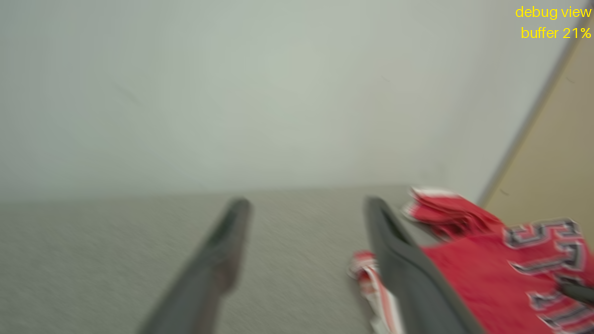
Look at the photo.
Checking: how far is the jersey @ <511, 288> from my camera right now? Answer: 23 cm
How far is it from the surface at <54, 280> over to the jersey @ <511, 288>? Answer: 37 cm
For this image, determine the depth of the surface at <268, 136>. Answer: 64 cm
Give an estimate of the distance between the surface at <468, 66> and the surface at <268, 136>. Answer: 68 cm
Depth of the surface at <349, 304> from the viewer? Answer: 25 cm
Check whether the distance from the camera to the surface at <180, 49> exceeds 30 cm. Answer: Yes
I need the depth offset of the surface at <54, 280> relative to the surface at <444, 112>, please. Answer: -70 cm
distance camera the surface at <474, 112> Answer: 99 cm
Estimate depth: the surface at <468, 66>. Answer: 87 cm
